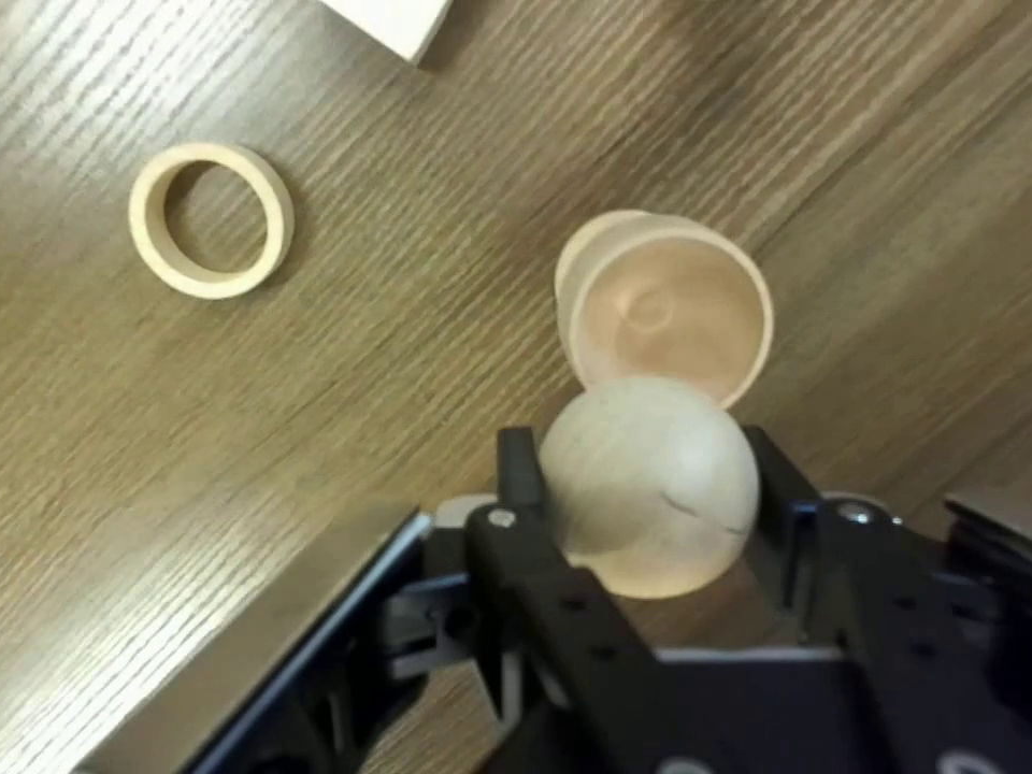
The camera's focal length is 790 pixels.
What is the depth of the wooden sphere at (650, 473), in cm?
14.8
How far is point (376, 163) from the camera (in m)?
0.220
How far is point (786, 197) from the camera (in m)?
0.226
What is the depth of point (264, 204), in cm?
20.8
